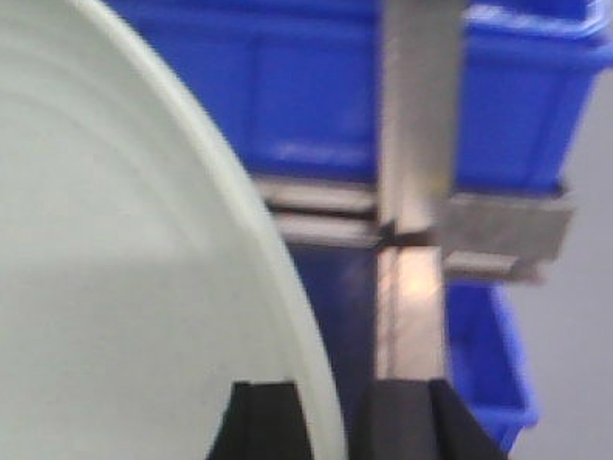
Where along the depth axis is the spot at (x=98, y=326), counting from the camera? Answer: Roughly 14.9 centimetres
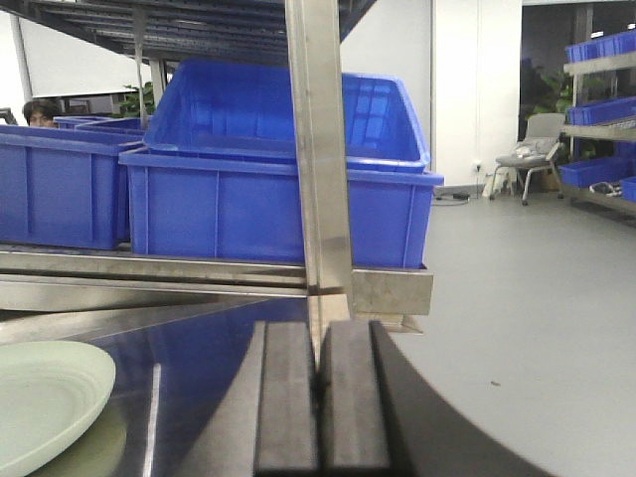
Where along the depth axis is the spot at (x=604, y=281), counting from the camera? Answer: Roughly 239.5 centimetres
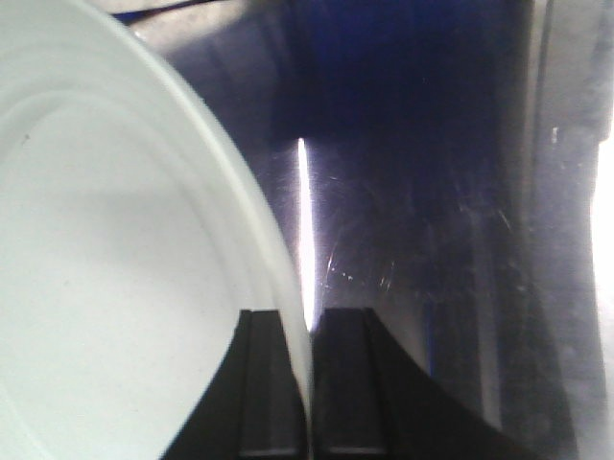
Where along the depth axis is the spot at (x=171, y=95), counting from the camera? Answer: Roughly 11.0 centimetres
